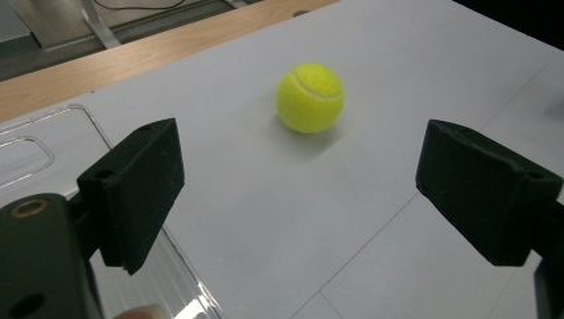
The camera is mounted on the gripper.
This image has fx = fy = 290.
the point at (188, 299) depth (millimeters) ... 194
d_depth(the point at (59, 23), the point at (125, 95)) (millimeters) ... 1235
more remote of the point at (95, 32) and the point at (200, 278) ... point at (95, 32)
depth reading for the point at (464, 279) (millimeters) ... 222
